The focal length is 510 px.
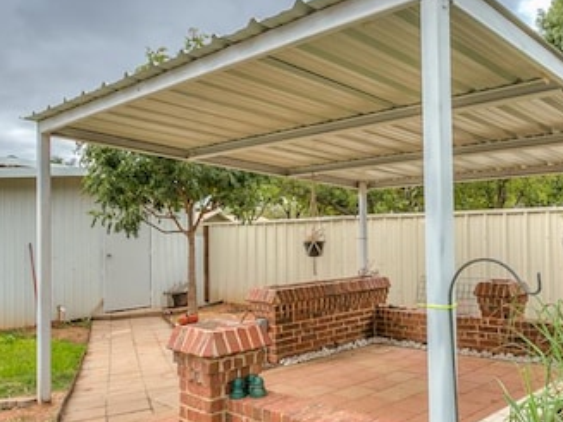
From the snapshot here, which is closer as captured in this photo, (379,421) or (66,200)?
(379,421)

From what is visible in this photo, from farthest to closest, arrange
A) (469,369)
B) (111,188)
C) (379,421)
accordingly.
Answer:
(111,188) → (469,369) → (379,421)

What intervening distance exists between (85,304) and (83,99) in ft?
23.2

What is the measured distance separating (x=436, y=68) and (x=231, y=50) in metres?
1.39

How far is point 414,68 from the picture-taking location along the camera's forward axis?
3186 millimetres

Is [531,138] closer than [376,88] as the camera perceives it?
No

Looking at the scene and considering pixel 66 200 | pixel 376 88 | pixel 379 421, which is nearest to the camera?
pixel 379 421

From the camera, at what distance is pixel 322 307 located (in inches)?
223

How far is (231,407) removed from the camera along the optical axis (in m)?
3.37

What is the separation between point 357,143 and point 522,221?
3035 millimetres

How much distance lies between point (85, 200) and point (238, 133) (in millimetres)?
6363

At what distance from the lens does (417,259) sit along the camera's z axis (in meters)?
8.09

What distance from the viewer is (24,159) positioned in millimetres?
11856

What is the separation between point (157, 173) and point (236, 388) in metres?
5.77

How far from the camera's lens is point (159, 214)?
10267 millimetres

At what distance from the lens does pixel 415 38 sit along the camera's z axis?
273cm

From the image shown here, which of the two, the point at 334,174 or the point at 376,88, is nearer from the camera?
the point at 376,88

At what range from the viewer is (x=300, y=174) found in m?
7.04

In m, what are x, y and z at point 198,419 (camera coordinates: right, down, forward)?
(-0.51, 1.37, 3.46)

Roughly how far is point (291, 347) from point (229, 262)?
664 cm

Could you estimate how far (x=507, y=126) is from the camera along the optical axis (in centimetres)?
437

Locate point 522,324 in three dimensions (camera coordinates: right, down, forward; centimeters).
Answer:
(258, 122, 504)

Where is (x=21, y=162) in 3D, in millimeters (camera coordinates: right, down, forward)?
(-5033, -943, 11387)
